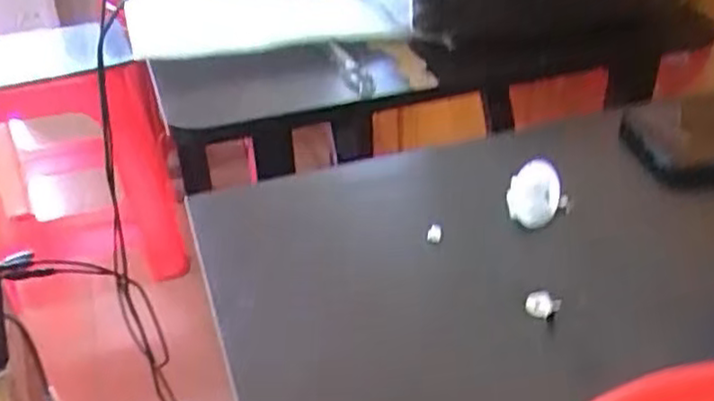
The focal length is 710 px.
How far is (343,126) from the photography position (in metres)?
0.570

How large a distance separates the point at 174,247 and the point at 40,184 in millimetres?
857

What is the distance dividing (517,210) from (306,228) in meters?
0.159

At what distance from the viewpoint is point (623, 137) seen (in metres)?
0.493

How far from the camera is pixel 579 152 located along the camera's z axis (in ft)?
1.584

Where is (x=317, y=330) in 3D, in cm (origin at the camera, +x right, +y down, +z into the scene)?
(-3.2, 10.6, 57.9)

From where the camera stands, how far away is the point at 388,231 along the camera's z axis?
49.2 cm

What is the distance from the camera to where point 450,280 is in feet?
1.711

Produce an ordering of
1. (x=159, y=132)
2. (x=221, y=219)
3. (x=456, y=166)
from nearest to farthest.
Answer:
1. (x=456, y=166)
2. (x=221, y=219)
3. (x=159, y=132)

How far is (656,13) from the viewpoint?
0.633 meters

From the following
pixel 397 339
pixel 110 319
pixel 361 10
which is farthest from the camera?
pixel 110 319

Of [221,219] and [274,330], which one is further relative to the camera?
[274,330]

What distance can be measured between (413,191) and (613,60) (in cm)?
30.7

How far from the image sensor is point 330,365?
597mm

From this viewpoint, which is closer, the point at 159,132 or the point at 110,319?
the point at 110,319

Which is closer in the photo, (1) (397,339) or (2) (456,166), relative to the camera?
(2) (456,166)

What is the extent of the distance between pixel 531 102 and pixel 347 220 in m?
0.255

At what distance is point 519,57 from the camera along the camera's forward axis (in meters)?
0.618

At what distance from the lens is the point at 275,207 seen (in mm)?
474

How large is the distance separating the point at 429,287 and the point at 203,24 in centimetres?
52.5

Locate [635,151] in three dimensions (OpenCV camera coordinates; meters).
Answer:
(0.194, -0.034, 0.493)

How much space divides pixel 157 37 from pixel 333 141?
0.548 m

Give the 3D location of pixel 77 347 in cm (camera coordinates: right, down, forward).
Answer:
(-53.2, 28.0, 134.5)
